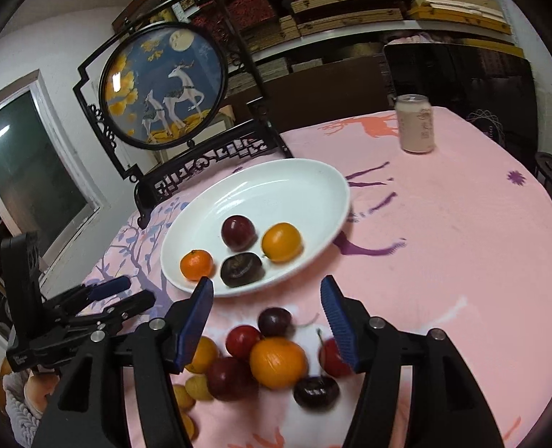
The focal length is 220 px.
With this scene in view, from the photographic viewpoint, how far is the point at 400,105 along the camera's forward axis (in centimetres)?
26.7

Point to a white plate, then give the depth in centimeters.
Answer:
(289, 183), 33.5 centimeters

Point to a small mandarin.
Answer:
(196, 264)

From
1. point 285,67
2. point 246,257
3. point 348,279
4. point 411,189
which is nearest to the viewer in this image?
point 348,279

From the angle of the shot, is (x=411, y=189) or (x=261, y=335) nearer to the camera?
(x=261, y=335)

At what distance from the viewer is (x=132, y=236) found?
1.482 feet

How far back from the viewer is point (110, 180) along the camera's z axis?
107.7 centimetres

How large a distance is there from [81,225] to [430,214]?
1.56 metres

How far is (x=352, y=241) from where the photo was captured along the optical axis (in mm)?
219

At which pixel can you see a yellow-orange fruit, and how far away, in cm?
[282, 241], 20.7 cm

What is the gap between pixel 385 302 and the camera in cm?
15.6

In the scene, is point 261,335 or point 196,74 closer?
point 261,335

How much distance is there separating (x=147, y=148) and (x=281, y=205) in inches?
13.82

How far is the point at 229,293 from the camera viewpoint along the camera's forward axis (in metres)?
0.18

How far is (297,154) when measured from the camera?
1.429 ft

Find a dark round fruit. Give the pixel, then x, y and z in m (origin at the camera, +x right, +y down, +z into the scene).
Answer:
[242, 269], at (-0.031, 0.042, 0.201)

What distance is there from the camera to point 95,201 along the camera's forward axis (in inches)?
41.11

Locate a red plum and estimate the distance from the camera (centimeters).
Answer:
(238, 232), 24.6 centimeters

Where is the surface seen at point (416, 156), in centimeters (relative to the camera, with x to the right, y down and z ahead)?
(22.5, -10.6, 28.8)

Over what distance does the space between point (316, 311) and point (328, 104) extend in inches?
41.55

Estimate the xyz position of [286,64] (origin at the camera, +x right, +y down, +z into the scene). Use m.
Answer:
(0.059, -0.823, 0.922)

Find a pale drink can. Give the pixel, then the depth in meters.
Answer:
(415,123), 0.261 meters

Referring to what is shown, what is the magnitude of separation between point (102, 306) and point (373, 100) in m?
1.23
